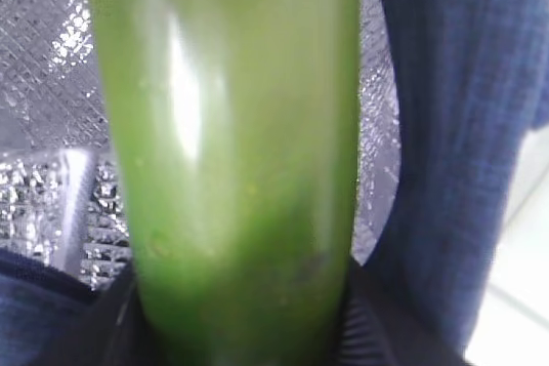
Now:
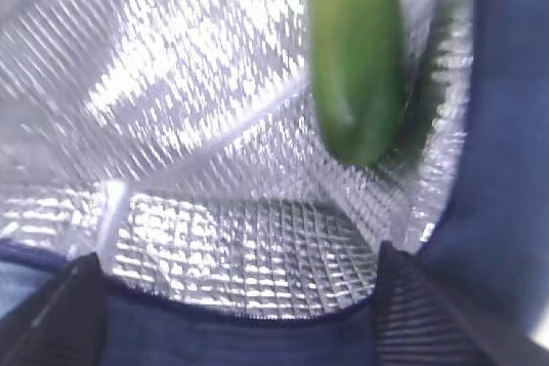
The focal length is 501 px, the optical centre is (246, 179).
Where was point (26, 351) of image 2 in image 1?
on the gripper
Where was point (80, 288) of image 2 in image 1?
on the gripper
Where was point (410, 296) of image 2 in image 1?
on the gripper
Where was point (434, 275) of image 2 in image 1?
on the gripper
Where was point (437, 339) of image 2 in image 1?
on the gripper
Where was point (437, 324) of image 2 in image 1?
on the gripper
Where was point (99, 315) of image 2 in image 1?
on the gripper
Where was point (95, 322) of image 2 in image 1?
on the gripper
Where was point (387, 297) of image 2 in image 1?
on the gripper
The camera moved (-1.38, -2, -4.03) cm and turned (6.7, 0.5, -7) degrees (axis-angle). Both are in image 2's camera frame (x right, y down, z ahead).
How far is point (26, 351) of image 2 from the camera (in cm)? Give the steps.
Match in image 1: it moves with the camera, so can't triangulate
Depth: about 7.9 cm
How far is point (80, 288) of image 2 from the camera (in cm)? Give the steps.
Match in image 1: it moves with the camera, so can't triangulate
Depth: about 10.2 cm
